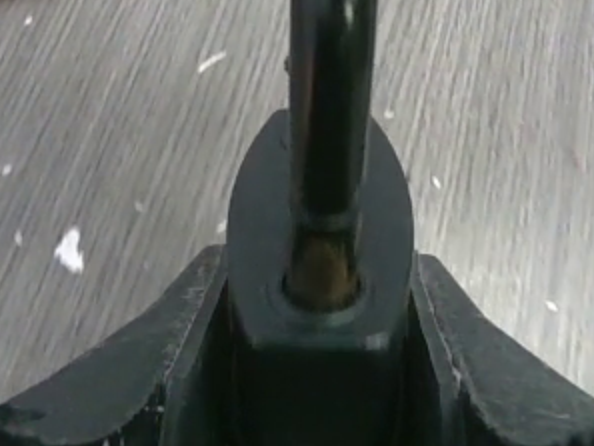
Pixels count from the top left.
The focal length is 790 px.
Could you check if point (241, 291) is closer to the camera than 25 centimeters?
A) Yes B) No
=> A) Yes
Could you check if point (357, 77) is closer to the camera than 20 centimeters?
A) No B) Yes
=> B) Yes
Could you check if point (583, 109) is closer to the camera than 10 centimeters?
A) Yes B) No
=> B) No
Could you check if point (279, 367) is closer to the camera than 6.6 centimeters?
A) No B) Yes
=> A) No
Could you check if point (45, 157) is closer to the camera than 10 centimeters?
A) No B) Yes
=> A) No
